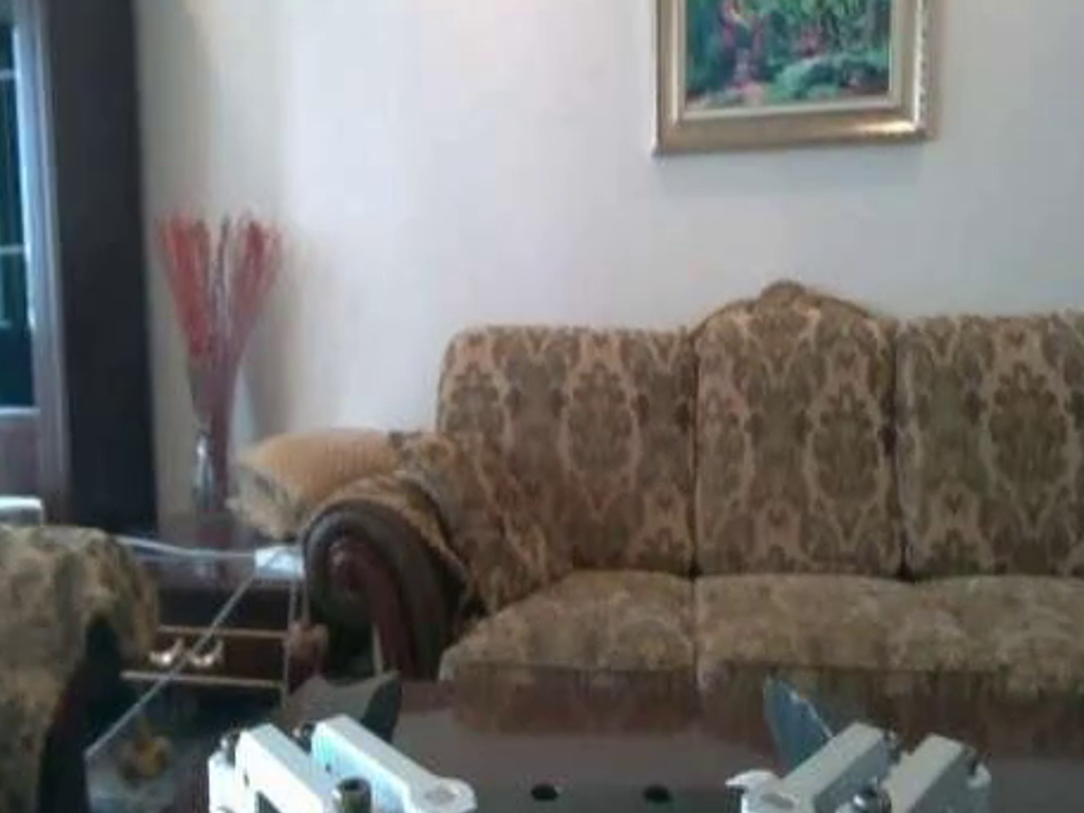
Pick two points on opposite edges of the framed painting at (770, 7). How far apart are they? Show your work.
Actual size ~ 79.7 cm
Edges: (659, 7), (930, 7)
Size in pixels = 930 - 659 = 271 px
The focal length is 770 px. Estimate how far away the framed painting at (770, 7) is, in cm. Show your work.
Distance from the camera = focal length * actual size / size in pixels = 770 * 79.7 / 271 = 226.5 cm
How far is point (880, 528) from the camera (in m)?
2.03
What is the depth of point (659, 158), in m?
2.46
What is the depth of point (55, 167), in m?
2.38
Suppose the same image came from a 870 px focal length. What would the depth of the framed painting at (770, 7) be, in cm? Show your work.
Distance from the camera = focal length * actual size / size in pixels = 870 * 79.7 / 271 = 255.9 cm
